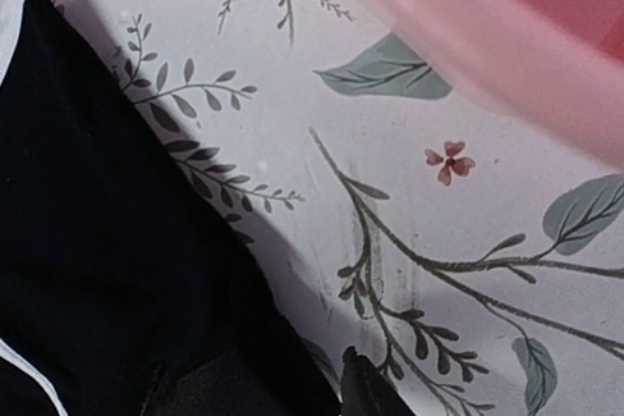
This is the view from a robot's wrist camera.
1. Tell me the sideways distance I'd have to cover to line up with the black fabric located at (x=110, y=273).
Left: 4.8 centimeters.
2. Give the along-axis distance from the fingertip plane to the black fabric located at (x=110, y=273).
4.3 centimeters.
